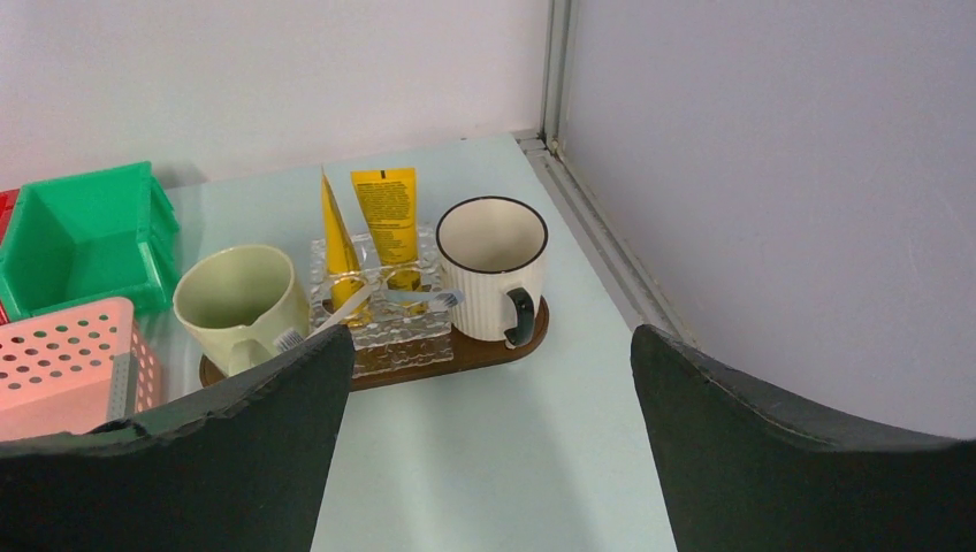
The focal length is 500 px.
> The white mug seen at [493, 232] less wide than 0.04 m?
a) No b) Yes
a) No
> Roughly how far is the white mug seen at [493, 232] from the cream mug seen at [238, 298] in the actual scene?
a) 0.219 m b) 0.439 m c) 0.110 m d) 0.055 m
a) 0.219 m
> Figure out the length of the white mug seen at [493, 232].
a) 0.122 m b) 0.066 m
a) 0.122 m
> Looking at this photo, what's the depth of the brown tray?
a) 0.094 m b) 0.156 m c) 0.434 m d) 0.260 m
c) 0.434 m
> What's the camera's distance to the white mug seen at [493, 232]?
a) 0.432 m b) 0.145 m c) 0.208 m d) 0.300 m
a) 0.432 m
